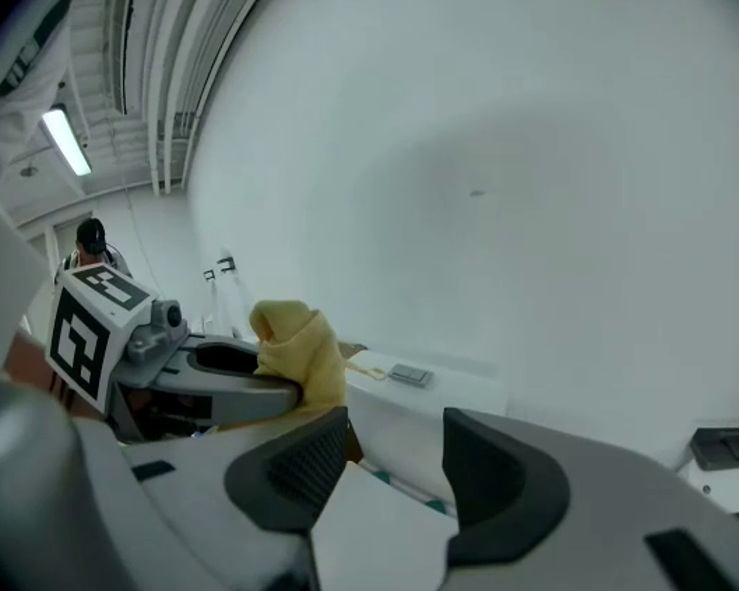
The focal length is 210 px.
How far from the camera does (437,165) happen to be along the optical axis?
0.38 metres

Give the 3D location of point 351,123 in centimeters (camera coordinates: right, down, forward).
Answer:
(-5.8, -45.7, 47.7)

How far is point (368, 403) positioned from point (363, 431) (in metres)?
0.14

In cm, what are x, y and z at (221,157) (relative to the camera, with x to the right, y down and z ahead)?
(-107.9, -98.6, 121.8)

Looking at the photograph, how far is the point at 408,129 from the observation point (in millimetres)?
389

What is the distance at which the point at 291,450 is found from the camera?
0.186 ft

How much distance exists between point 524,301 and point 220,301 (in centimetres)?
156.0

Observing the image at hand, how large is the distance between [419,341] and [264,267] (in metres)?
0.94

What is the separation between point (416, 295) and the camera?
1.669 ft

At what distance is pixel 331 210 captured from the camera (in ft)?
2.03

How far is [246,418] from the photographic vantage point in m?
0.13

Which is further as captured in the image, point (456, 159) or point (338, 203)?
point (338, 203)

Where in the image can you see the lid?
(382, 556)

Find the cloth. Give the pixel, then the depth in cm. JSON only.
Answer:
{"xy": [298, 345], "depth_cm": 14.1}

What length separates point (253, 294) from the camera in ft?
4.50

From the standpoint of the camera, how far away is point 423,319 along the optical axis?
516mm

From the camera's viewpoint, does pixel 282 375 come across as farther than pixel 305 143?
No

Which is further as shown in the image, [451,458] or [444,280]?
[444,280]

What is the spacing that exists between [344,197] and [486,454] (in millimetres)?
623
